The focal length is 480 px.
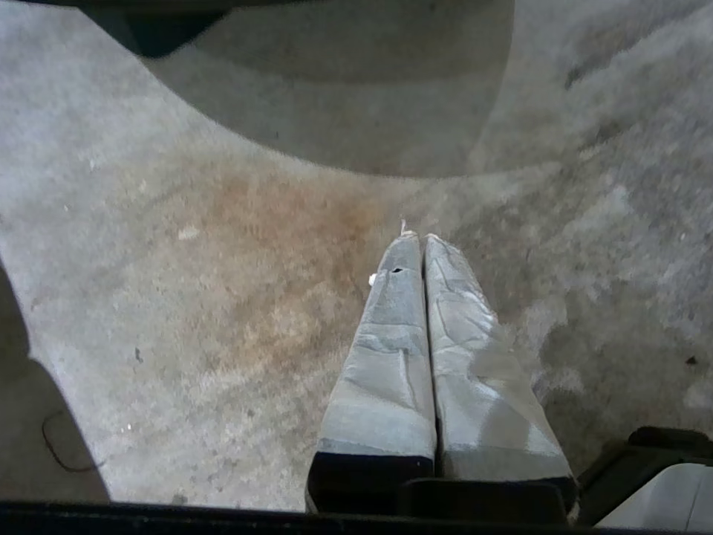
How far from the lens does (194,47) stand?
0.706m

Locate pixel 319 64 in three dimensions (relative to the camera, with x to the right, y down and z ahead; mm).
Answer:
(-53, -291, 694)

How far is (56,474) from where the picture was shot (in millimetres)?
599

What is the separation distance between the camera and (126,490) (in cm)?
59.2

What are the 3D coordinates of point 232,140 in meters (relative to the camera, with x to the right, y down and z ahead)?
(-0.172, -0.176, 0.676)

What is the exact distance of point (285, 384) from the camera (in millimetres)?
609

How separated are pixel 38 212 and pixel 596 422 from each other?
0.783 meters

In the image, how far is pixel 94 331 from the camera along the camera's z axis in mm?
632

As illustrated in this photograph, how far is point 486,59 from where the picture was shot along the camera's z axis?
2.251ft

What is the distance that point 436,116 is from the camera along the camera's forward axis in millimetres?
672

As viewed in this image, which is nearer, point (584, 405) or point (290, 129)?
point (584, 405)

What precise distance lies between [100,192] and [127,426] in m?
0.315

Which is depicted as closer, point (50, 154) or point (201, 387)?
point (201, 387)

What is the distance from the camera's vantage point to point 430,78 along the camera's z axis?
68.3 centimetres

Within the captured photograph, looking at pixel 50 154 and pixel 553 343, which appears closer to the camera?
pixel 553 343

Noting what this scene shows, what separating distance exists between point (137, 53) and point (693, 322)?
2.749ft

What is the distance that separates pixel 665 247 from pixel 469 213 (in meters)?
0.266

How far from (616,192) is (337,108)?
401 millimetres

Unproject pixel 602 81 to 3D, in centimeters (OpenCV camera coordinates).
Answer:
(35.1, -26.5, 67.3)

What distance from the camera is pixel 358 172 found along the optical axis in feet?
2.166

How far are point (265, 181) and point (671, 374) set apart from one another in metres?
0.588
